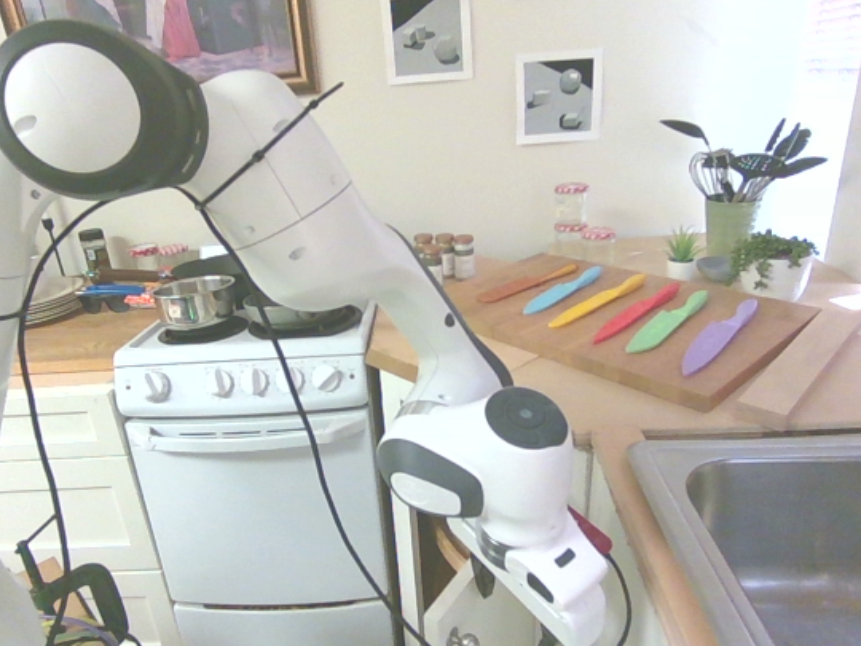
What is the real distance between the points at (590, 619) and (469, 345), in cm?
27.9
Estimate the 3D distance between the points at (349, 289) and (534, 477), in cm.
21.6
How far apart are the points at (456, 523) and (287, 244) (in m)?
0.408
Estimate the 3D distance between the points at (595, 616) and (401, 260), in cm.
37.5
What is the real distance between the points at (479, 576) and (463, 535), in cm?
6.9
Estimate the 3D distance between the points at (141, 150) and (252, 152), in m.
0.084
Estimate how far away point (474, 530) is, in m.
0.683
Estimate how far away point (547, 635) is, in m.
0.649
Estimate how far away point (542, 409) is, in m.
0.528
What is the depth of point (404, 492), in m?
0.573
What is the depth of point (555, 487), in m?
0.527
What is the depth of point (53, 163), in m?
0.345
